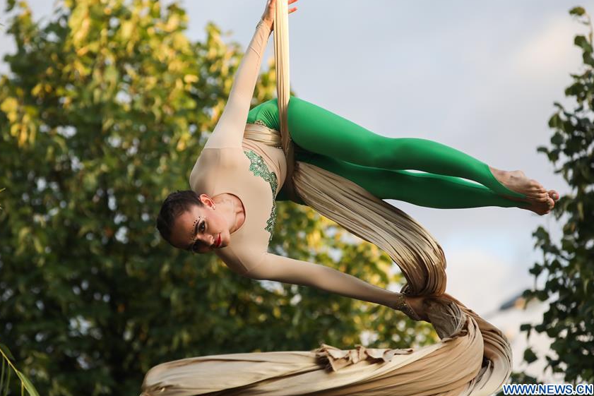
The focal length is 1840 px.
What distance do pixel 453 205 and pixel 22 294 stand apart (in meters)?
6.73

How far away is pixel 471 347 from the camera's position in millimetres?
6360

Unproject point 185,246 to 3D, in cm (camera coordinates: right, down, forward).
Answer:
(-35, 15, 583)

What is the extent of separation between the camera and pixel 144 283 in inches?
536

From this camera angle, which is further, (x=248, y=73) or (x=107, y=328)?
(x=107, y=328)

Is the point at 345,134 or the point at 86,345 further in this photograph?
the point at 86,345

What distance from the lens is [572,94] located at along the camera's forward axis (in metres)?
9.75

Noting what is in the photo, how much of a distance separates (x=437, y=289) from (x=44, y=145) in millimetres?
7033

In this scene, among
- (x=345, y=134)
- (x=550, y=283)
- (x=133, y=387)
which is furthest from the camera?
(x=133, y=387)

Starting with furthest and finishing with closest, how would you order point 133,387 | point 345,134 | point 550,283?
point 133,387
point 550,283
point 345,134

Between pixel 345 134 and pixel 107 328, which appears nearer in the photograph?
pixel 345 134

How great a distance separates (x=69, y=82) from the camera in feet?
46.0

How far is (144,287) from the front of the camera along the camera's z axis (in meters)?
13.6

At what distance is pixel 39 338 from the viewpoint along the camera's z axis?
1312 centimetres

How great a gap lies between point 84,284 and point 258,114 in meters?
7.24

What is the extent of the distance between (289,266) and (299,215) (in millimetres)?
7259

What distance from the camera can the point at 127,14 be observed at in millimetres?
13857

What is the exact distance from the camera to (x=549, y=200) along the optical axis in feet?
19.6

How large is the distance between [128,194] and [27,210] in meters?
0.96

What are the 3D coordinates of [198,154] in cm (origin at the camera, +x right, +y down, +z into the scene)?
(-73, -33, 1369)

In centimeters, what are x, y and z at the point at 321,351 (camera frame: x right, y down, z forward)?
(8, 50, 602)

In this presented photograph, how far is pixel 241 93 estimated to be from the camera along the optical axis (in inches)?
248

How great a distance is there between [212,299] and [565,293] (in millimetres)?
3887
